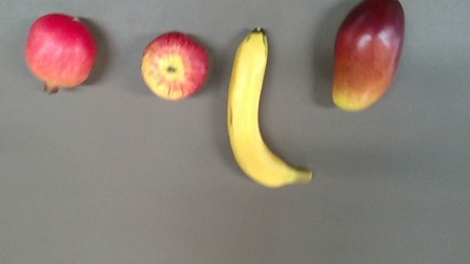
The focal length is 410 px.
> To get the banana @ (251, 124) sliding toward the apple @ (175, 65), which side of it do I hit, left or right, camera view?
Right
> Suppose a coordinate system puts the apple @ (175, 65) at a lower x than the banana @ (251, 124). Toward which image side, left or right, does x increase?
Right
